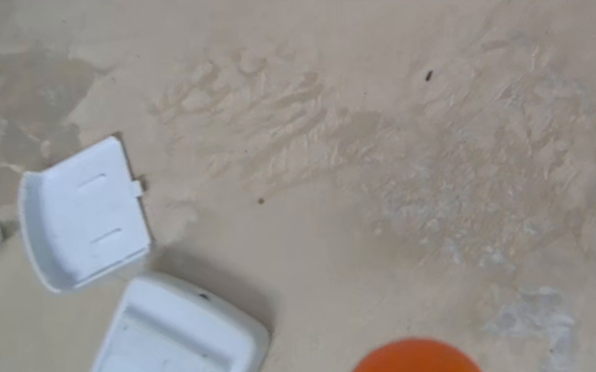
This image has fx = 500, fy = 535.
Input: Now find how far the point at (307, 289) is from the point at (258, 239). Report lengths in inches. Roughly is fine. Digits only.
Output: 1
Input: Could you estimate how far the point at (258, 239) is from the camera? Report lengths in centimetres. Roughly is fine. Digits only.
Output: 20
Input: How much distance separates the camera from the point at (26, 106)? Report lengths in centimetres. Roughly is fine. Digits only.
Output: 25
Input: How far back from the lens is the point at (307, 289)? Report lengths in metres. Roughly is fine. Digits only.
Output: 0.19
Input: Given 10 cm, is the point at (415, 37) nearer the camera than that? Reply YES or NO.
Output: NO
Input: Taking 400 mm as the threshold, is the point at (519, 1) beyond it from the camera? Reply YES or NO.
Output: NO
